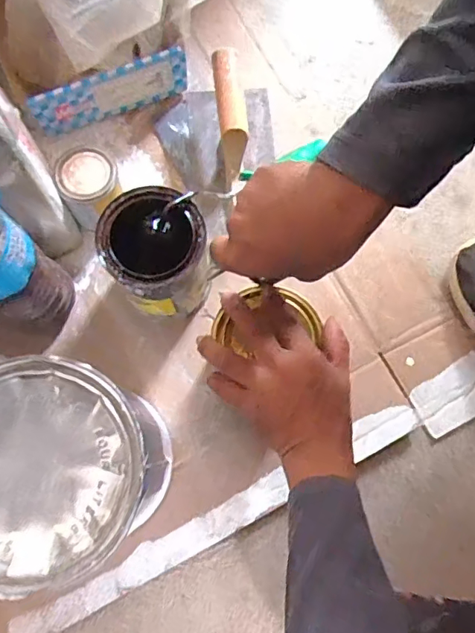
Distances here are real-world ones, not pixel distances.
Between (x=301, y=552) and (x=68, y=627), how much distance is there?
1.066 feet

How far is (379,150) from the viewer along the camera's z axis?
10.87 inches

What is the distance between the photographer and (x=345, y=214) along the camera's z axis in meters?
0.29

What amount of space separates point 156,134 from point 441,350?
45.7cm

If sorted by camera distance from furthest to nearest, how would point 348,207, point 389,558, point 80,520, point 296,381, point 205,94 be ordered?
point 205,94
point 389,558
point 296,381
point 80,520
point 348,207

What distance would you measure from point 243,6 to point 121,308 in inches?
18.75

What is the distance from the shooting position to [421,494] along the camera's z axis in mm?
555

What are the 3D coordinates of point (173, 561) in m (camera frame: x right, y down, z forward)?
(-0.069, 0.262, 0.530)

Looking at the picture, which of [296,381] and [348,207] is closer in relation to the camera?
[348,207]

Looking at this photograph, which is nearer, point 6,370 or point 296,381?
point 6,370

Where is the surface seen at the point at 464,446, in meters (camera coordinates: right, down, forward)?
(0.262, 0.149, 0.570)

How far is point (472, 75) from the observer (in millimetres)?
252

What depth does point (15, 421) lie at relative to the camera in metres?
0.37

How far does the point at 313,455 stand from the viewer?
0.39 m

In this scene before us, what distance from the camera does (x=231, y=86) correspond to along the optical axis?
0.58m

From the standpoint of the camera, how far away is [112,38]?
53.4 centimetres

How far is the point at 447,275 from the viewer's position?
0.61 metres

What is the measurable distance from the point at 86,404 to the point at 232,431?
0.22 metres

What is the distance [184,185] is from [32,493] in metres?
0.42

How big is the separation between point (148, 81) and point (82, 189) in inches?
7.69

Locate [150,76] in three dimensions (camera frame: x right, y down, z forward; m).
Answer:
(-0.112, -0.307, 0.635)

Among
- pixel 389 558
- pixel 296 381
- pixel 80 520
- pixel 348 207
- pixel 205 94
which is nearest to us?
pixel 348 207
